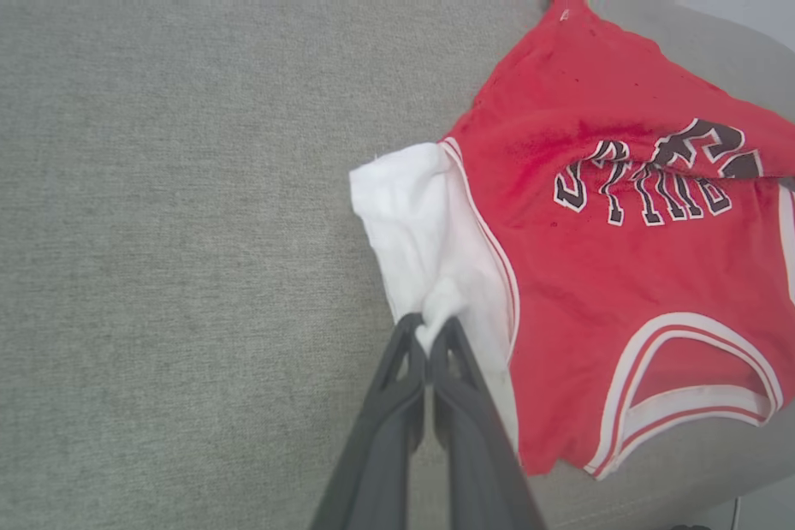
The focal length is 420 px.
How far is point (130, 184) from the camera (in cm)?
19.1
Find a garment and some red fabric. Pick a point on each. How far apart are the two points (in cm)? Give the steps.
Garment: pixel (595, 225), depth ≈ 26.2 cm
Red fabric: pixel (584, 88), depth ≈ 29.9 cm
Difference across the image ≈ 10.5 cm
Depth difference = 29.9 - 26.2 = 3.7 cm
Distance = sqrt(difference across the image^2 + depth difference^2) = sqrt(10.5^2 + 3.7^2) = 11.1 cm
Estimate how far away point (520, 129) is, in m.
0.251
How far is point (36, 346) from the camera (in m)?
0.159
